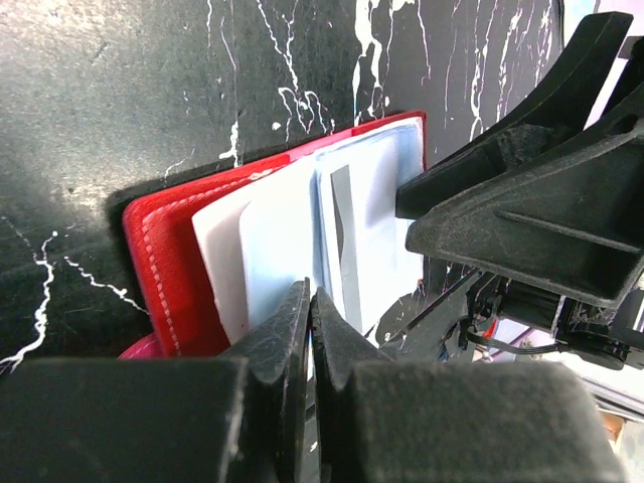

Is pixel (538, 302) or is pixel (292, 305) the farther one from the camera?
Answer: The farther one is pixel (538, 302).
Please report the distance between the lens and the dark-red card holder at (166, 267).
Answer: Close to 4.4 inches.
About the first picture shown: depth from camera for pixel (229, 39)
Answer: Pixel (229, 39) sits about 4.5 inches away.
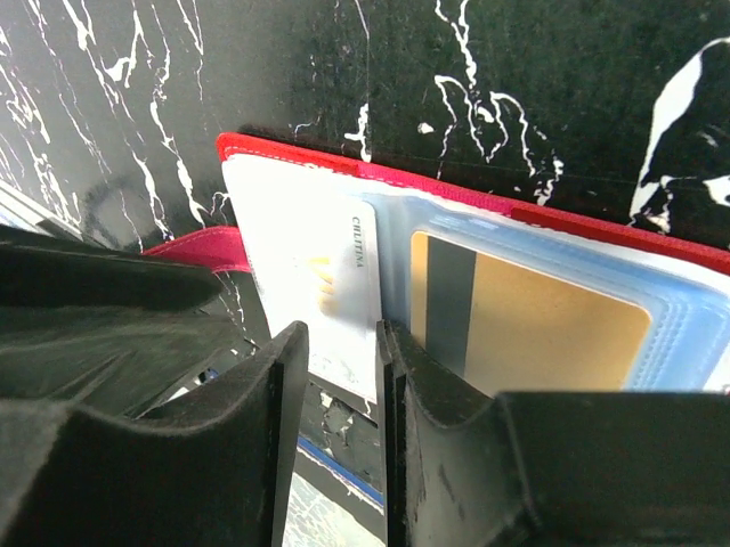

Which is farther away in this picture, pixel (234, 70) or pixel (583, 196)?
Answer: Looks like pixel (234, 70).
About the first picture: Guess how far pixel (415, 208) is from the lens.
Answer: I'd estimate 7.7 inches.
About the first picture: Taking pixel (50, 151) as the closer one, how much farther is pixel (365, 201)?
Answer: 3.5 inches behind.
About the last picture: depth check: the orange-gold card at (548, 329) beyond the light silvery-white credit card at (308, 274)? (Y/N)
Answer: N
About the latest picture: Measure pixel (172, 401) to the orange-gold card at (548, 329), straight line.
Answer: roughly 3.1 inches
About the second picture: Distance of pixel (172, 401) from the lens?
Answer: It's about 3.1 inches away.
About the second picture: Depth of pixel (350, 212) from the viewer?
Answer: Roughly 4.9 inches.
